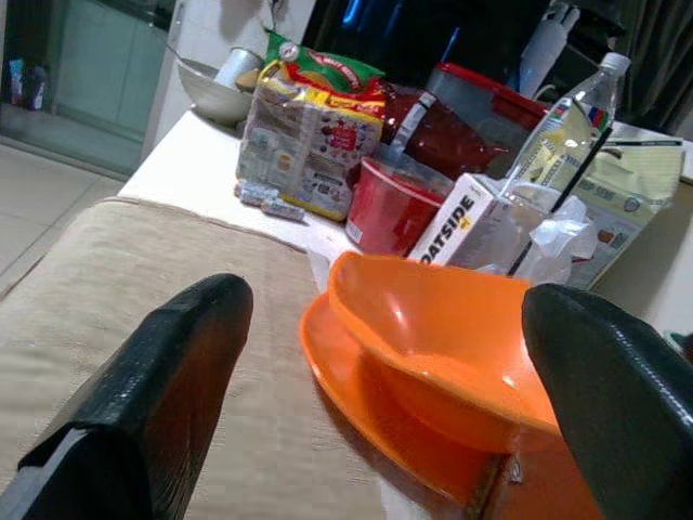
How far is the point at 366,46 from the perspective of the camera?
58.0 cm

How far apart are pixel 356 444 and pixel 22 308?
0.598 feet

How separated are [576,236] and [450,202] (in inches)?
4.52

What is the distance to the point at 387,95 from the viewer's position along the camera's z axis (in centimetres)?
57.6

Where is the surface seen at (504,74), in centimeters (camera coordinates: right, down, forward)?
(23.3, -28.1, 64.7)

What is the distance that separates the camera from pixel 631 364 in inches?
2.61

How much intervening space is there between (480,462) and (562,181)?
0.340m

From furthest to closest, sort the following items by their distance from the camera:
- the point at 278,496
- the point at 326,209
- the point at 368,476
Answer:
the point at 326,209, the point at 368,476, the point at 278,496

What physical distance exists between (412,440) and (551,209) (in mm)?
278

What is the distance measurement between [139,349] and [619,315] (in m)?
0.080

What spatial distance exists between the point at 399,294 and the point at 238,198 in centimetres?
22.5

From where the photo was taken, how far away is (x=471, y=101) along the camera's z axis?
576 millimetres

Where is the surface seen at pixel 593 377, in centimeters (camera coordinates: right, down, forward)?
(4.3, 2.0, 7.5)

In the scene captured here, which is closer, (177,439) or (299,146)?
(177,439)

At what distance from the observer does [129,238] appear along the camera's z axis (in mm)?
306

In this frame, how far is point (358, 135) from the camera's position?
0.481m

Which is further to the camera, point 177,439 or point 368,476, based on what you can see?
point 368,476

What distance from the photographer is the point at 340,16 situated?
574 mm

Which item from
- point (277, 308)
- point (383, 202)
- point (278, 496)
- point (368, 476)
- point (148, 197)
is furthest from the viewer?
point (383, 202)

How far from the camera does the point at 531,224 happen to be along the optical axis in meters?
0.391

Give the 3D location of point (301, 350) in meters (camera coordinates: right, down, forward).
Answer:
(-0.029, 0.056, 0.274)

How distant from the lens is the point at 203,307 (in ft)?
0.257
